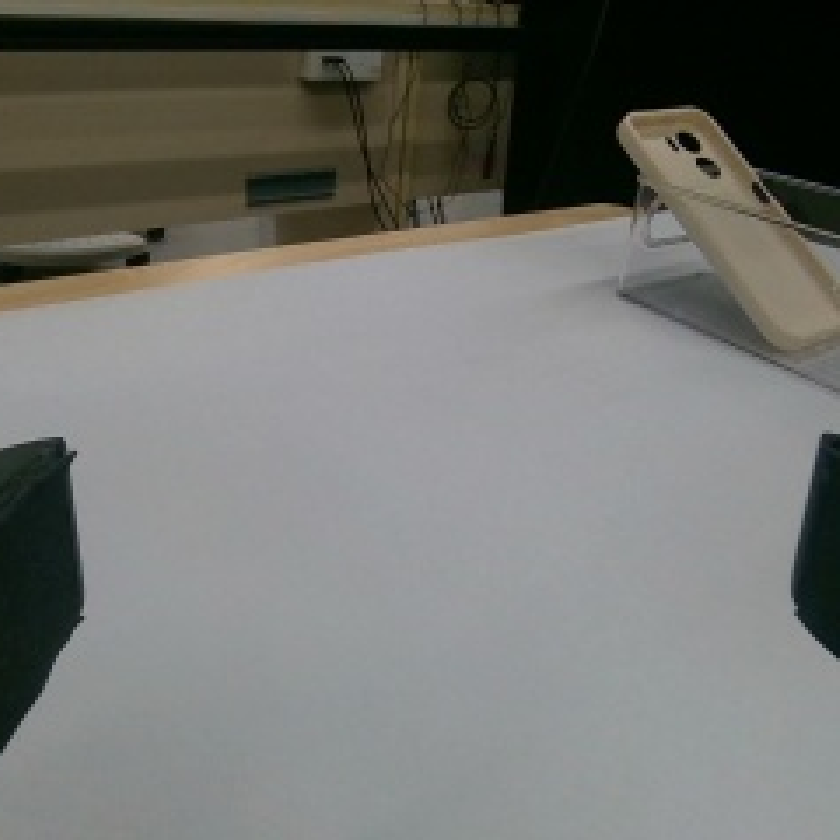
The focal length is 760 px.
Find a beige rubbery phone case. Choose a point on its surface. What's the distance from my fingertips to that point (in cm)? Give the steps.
Where the fingertips would meet: pixel (423, 463), depth ≈ 11.2 cm
Beige rubbery phone case: pixel (789, 292), depth ≈ 42.1 cm
Ahead = object depth - fingertip depth = 42.1 - 11.2 = 30.9 cm
Right of the fingertips ≈ 23.5 cm
Down from the fingertips ≈ -7.7 cm
Straight-line distance = √(ahead² + right² + down²) = √(30.9² + 23.5² + (-7.7)²) = 39.6 cm
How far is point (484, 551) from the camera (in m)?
0.254
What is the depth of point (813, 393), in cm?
37.2
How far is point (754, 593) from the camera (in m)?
0.243
